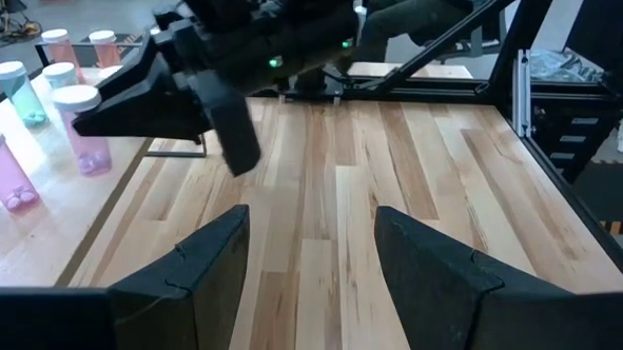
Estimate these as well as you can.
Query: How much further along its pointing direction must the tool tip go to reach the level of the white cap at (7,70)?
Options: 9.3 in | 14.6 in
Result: 9.3 in
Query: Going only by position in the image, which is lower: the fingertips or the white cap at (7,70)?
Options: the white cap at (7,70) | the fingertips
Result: the fingertips
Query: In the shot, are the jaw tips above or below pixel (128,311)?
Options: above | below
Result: above
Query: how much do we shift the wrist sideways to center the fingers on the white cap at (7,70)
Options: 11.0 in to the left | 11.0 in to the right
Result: 11.0 in to the left
